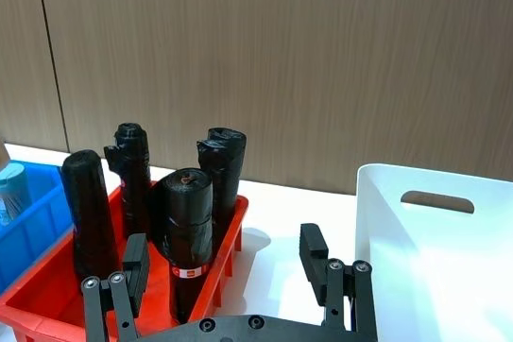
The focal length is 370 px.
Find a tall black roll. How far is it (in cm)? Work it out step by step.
Location: (94, 241)
Edge pixels: (72, 217), (109, 212)
Apparent size = sqrt((109 - 72)^2 + (217 - 212)^2) = 37 px
Actual size ≈ 3.7 cm
Distance = focal length * actual size / apparent size = 370 * 3.7 / 37 = 37.0 cm
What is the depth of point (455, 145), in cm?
53.8
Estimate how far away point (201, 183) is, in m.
0.331
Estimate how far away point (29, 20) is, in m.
0.684
